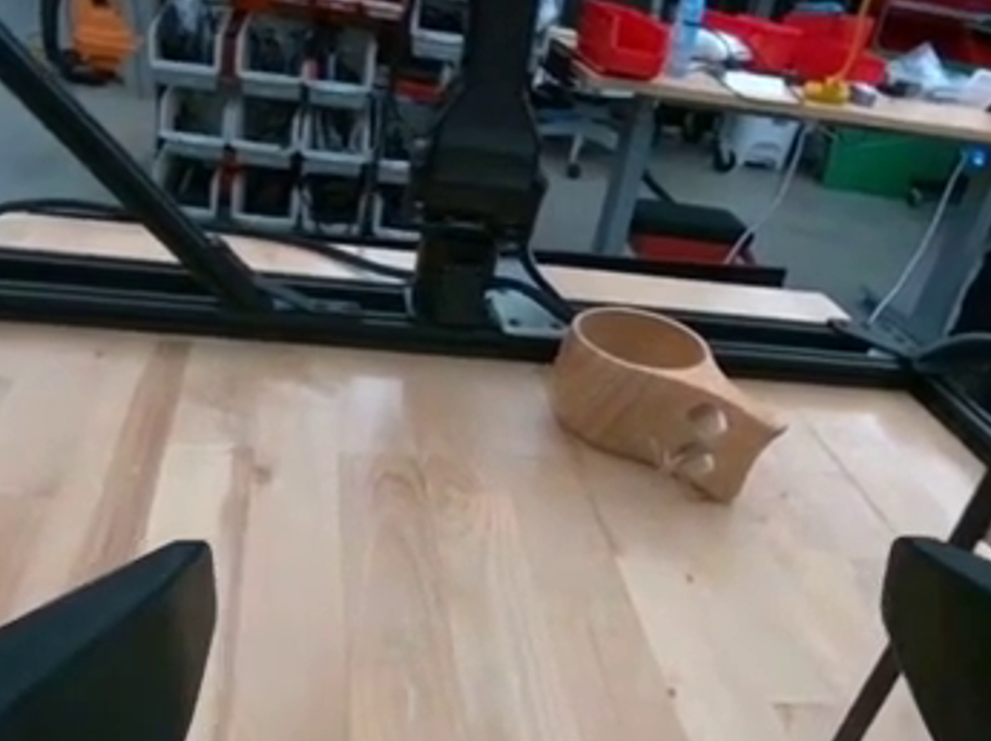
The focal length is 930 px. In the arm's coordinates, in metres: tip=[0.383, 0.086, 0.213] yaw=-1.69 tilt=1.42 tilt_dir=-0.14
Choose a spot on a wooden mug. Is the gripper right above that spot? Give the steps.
Wooden mug: pixel (647, 403)
Going straight down, the gripper lands: below the image
Offset right in the image: about 0.122 m
Offset up in the image: about 0.387 m
Image right, in the arm's axes = (cos(yaw), sin(yaw)) = (cos(-1.69), sin(-1.69)) = (-0.119, -0.993)
Image up, in the arm's axes = (-sin(yaw), cos(yaw)) = (0.993, -0.119)
Move = offset right * image right + offset up * image up = 0.122 * (-0.119, -0.993) + 0.387 * (0.993, -0.119) = (0.370, -0.167) m
Goal = tip + move = (0.383, 0.086) + (0.370, -0.167) = (0.753, -0.081) m
Length of the move = sqrt(0.370^2 + (-0.167)^2) = 0.406 m
Lined up (within 0.02 m)? 0.406 >= 0.02, so no
